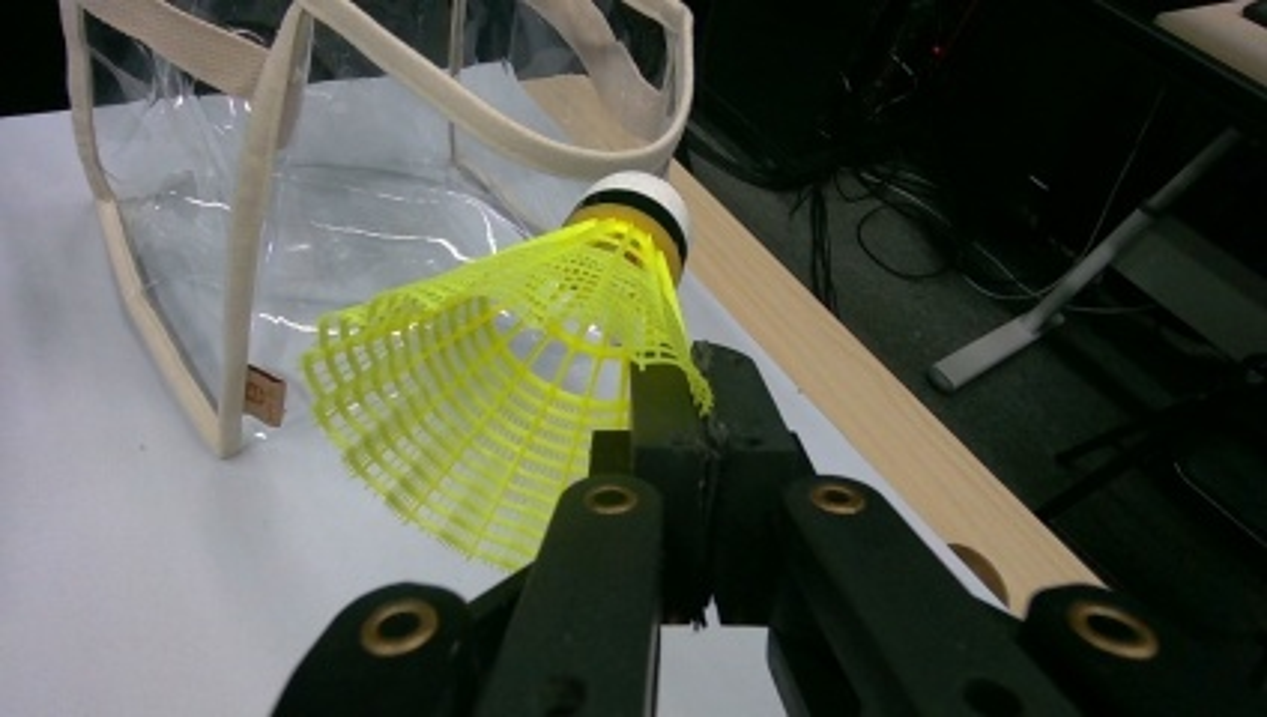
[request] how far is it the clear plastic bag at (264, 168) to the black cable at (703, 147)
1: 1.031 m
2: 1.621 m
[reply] 2: 1.621 m
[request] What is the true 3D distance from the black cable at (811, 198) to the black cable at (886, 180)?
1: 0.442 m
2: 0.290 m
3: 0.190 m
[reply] 2: 0.290 m
